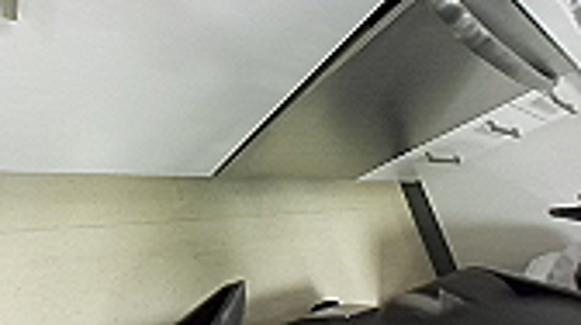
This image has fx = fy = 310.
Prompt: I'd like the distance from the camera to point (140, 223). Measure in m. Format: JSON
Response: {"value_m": 0.837}

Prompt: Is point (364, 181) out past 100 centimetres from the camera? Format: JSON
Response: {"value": true}

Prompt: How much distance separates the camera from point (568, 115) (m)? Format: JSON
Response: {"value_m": 1.135}

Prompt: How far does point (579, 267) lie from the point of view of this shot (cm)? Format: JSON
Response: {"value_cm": 75.9}

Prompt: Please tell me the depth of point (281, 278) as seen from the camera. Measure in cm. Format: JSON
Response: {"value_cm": 100.5}

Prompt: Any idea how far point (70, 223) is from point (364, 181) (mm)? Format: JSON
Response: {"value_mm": 1161}

